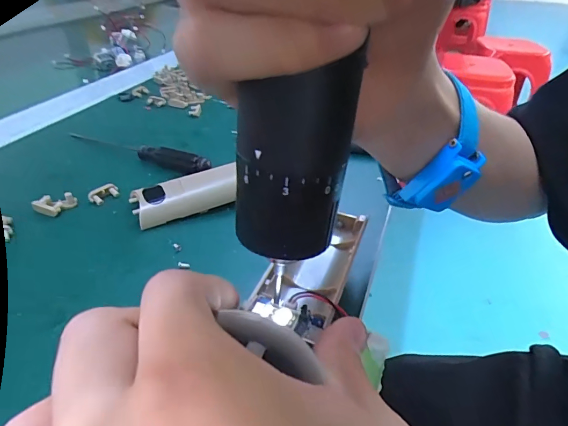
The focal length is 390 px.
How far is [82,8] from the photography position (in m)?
0.698

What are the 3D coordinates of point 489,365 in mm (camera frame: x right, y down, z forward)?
(159, 118, 301)

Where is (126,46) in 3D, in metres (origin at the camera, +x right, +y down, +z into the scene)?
(-0.204, -0.215, 0.502)

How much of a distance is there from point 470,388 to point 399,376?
50 millimetres

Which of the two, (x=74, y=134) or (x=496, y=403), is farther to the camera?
(x=74, y=134)

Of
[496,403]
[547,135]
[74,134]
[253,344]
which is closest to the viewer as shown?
[253,344]

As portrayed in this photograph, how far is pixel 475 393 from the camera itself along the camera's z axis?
0.280 meters

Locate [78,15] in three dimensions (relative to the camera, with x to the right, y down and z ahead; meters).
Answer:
(-0.378, -0.363, 0.716)

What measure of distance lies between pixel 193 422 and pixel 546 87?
0.975 ft

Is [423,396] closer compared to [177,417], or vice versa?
[177,417]

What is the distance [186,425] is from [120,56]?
0.493 metres

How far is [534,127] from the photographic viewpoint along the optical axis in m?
0.254

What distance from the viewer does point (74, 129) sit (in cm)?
33.9

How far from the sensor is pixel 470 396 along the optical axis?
27.8cm

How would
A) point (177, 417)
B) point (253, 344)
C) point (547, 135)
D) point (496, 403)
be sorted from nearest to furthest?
point (177, 417), point (253, 344), point (547, 135), point (496, 403)

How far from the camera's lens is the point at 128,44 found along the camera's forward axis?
50.2 centimetres

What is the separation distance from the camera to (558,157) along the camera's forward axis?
237 millimetres

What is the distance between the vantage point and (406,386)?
297mm

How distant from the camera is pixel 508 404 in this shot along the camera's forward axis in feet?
0.873

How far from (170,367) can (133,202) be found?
0.193 metres

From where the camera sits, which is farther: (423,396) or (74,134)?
(74,134)

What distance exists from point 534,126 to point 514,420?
0.194 m

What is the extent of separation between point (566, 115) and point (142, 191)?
267 millimetres
